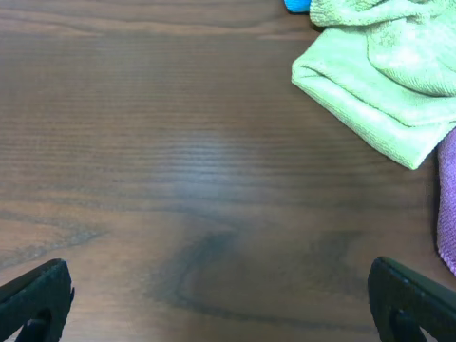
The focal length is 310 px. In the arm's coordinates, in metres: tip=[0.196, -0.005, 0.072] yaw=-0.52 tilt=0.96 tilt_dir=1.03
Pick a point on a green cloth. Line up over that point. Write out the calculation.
Green cloth: at (408, 66)
Where the gripper would land: (210, 312)
Offset right in the picture ≈ 0.150 m
Offset up in the picture ≈ 0.172 m
Picture right, in the arm's axes = (cos(yaw), sin(yaw)) = (cos(-0.52), sin(-0.52)) = (0.868, -0.497)
Picture up, in the arm's axes = (-sin(yaw), cos(yaw)) = (0.497, 0.868)
Move = offset right × picture right + offset up × picture up = 0.150 × (0.868, -0.497) + 0.172 × (0.497, 0.868) = (0.216, 0.075) m
Target = tip + move = (0.196, -0.005) + (0.216, 0.075) = (0.412, 0.070) m
Length of the move = √(0.216² + 0.075²) = 0.229 m
Lined up before the move (within 0.02 m)? 0.229 ≥ 0.02, so no
